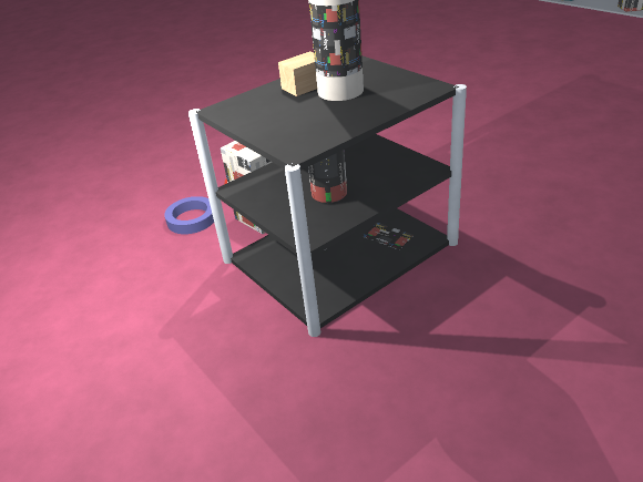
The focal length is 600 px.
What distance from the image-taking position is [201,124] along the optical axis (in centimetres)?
99.4

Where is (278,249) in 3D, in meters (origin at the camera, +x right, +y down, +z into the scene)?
(-0.083, 0.017, 1.172)

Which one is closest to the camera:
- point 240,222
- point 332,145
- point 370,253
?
point 332,145

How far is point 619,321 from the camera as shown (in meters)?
0.962

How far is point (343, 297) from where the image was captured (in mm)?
1047

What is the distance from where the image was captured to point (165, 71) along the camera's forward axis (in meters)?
2.051

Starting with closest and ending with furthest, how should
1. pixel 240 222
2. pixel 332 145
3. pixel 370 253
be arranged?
pixel 332 145, pixel 370 253, pixel 240 222

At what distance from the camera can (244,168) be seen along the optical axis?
1.160 metres

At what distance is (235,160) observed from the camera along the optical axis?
116.7 cm

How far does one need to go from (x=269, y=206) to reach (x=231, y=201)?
75 millimetres

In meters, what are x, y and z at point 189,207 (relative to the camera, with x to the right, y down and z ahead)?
(-0.294, -0.074, 1.330)

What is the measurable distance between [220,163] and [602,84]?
41.69 inches

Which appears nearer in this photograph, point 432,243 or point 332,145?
point 332,145

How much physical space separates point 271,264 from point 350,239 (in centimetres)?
16.4

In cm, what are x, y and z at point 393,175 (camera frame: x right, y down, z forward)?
(12.6, -11.5, 106.2)

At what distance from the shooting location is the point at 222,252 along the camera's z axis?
1.155 metres

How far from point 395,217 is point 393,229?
43mm

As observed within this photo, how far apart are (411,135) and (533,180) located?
1.116ft

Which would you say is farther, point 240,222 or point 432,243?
point 240,222

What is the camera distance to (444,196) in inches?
50.70

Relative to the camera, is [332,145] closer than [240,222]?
Yes

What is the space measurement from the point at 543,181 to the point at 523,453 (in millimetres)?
683

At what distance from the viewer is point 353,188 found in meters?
1.039
